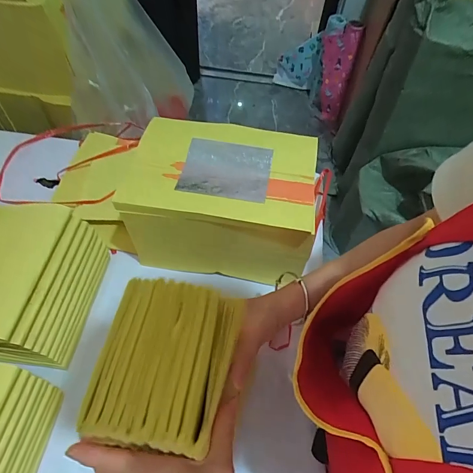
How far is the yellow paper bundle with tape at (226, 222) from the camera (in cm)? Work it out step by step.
Edges: (112, 200), (314, 200)
Real span ≈ 27.5 cm
Span in pixels = 314 - 112 = 202 px
Focal length ≈ 340 px
Depth = focal length * real span / span in pixels = 340 * 27.5 / 202 = 46.3 cm
